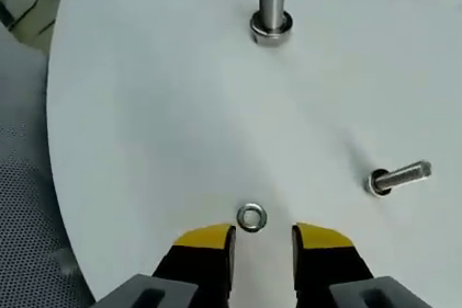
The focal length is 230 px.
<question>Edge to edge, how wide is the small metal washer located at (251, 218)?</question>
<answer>About 2.0 centimetres</answer>
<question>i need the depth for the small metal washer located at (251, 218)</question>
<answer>About 14.0 centimetres</answer>
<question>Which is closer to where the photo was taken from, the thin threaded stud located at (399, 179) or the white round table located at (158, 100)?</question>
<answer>The thin threaded stud</answer>
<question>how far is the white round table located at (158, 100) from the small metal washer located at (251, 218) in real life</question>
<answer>About 11.4 centimetres</answer>
